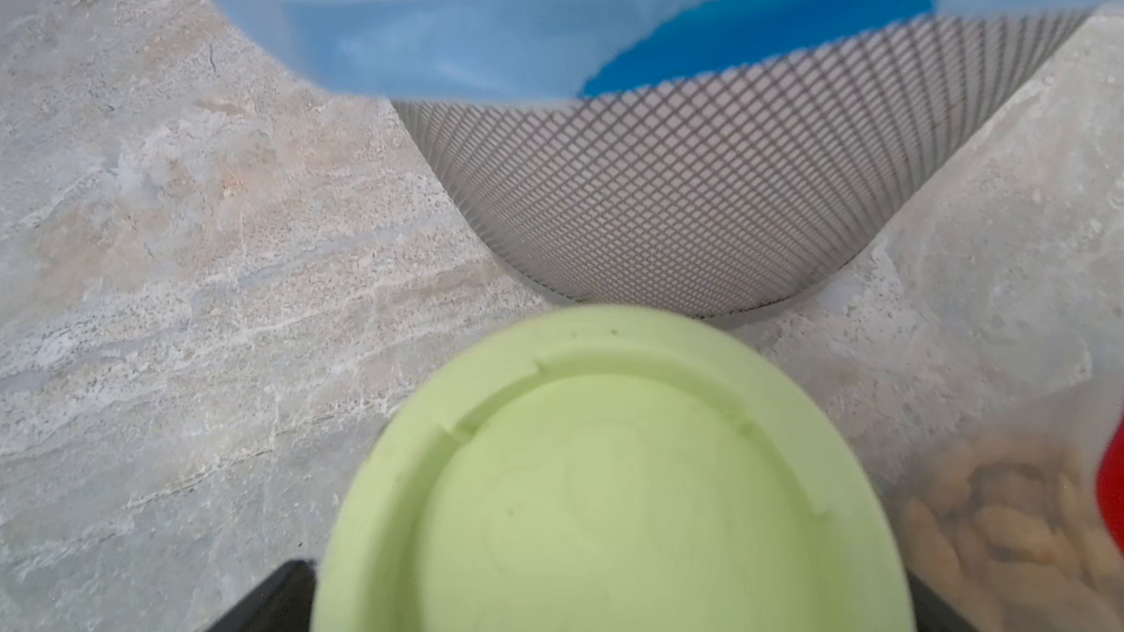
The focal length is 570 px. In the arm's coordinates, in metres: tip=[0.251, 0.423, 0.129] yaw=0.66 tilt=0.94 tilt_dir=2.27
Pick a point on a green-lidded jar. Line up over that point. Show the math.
Green-lidded jar: at (606, 461)
Spot straight below the gripper: (602, 591)
Gap right in the picture ≈ 0.002 m
Gap up in the picture ≈ 0.016 m
Picture right, in the arm's axes = (cos(yaw), sin(yaw)) = (cos(0.66), sin(0.66)) = (0.790, 0.613)
Picture up, in the arm's axes = (-sin(yaw), cos(yaw)) = (-0.613, 0.790)
Move = gap right × picture right + gap up × picture up = 0.002 × (0.790, 0.613) + 0.016 × (-0.613, 0.790) = (-0.008, 0.014) m
Goal = tip + move = (0.251, 0.423) + (-0.008, 0.014) = (0.243, 0.437) m
Distance to move = √((-0.008)² + 0.014²) = 0.016 m
Already lined up (within 0.02 m)? 0.016 < 0.02, so yes
